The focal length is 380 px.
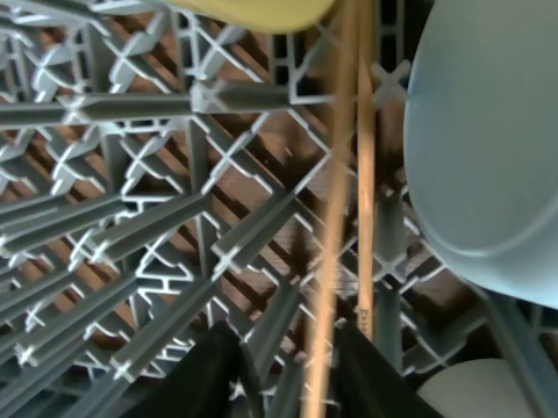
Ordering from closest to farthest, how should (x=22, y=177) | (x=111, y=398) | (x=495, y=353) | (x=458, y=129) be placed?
(x=458, y=129), (x=495, y=353), (x=111, y=398), (x=22, y=177)

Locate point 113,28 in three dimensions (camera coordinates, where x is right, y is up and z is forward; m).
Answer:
(-0.090, 0.099, 0.204)

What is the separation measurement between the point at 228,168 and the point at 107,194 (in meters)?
0.077

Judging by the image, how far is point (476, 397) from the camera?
0.562 feet

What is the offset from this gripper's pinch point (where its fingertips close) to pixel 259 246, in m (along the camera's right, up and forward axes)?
(-0.006, 0.020, 0.044)

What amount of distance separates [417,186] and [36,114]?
16.6 cm

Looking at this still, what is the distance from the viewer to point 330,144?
0.608 ft

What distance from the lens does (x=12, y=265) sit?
0.269 m

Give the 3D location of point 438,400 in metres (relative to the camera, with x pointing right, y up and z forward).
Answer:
(0.078, -0.094, 0.184)

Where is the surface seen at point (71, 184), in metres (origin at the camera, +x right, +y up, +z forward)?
(-0.132, 0.016, 0.240)

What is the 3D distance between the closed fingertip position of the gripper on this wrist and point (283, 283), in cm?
11.4

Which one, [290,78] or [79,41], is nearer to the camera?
[290,78]

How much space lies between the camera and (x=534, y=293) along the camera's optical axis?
86mm

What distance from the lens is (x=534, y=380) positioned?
0.130m

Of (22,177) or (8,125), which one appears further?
(22,177)

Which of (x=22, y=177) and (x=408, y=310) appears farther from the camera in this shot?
(x=22, y=177)

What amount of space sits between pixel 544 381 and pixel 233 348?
112 millimetres

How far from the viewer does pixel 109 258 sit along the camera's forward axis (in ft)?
0.473

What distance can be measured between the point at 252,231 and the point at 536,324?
0.485ft

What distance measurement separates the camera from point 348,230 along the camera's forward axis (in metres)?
0.196

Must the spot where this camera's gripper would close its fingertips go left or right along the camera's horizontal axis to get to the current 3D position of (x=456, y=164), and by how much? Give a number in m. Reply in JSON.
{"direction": "right", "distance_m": 0.051}

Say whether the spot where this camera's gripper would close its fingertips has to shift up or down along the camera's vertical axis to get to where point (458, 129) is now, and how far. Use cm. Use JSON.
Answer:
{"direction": "up", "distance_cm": 5.6}

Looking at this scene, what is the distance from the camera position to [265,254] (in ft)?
0.710

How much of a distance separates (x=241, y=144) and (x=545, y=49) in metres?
0.140

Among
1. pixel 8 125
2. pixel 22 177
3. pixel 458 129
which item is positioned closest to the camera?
pixel 458 129

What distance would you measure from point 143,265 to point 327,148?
137 mm

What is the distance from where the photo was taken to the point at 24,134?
236mm
